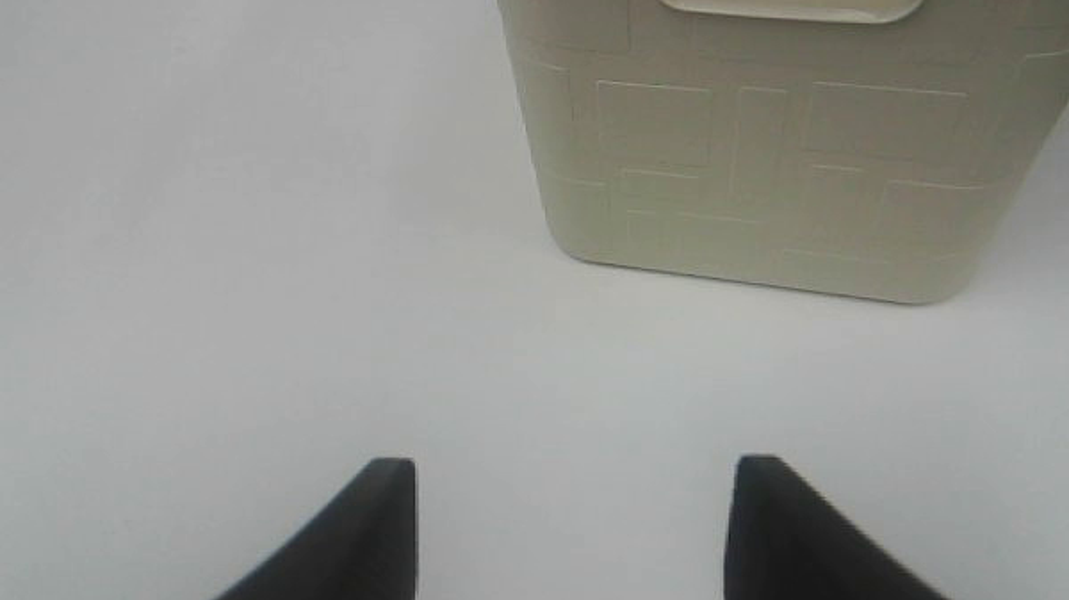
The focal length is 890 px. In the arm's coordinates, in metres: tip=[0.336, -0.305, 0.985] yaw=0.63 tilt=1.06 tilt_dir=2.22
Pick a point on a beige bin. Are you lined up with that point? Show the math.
Beige bin: pixel (793, 107)
Going straight down, the gripper lands: below the picture
Gap right in the picture ≈ 0.089 m
Gap up in the picture ≈ 0.226 m
Picture right, in the arm's axes = (cos(yaw), sin(yaw)) = (cos(0.63), sin(0.63)) = (0.808, 0.589)
Picture up, in the arm's axes = (-sin(yaw), cos(yaw)) = (-0.589, 0.808)
Move = gap right × picture right + gap up × picture up = 0.089 × (0.808, 0.589) + 0.226 × (-0.589, 0.808) = (-0.061, 0.235) m
Target = tip + move = (0.336, -0.305) + (-0.061, 0.235) = (0.275, -0.070) m
Length of the move = √((-0.061)² + 0.235²) = 0.243 m
Lined up (within 0.02 m)? 0.243 ≥ 0.02, so no
